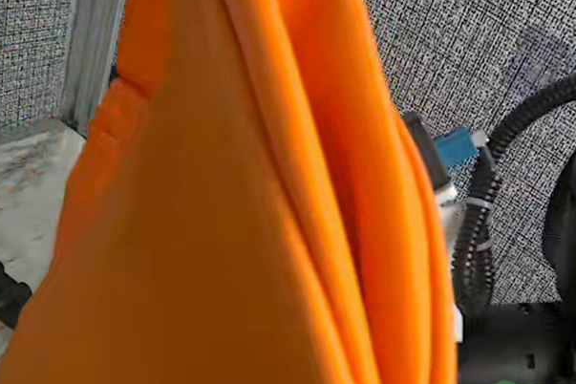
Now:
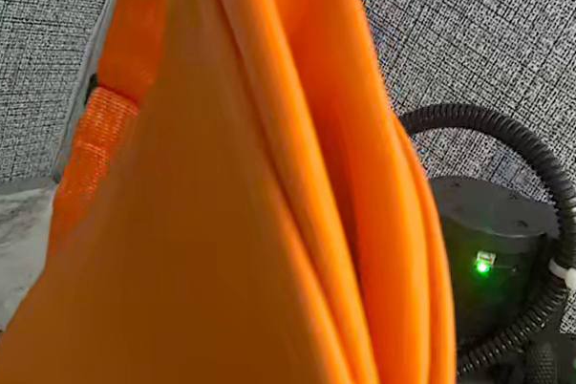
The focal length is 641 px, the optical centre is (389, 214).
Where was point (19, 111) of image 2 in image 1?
[15, 52]
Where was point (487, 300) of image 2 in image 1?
moved
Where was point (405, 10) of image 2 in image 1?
out of view
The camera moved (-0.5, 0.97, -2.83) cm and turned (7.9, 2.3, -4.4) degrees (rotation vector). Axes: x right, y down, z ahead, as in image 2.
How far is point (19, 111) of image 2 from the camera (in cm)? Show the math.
Match in image 1: (15, 52)
Lens distortion: small, but non-square pixels can throw off triangulation
Depth by eye: about 73.3 cm
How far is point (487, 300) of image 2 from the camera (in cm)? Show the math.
Match in image 1: it moved, so can't triangulate
Depth by eye: about 26.1 cm
